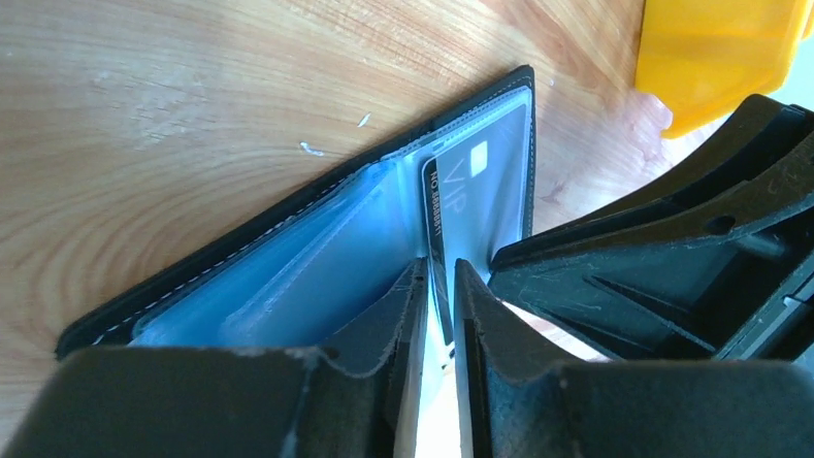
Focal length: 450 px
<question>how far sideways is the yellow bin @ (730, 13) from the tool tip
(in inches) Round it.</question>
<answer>From here, 6 in to the right.</answer>
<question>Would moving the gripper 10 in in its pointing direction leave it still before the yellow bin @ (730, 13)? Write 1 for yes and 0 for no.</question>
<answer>0</answer>
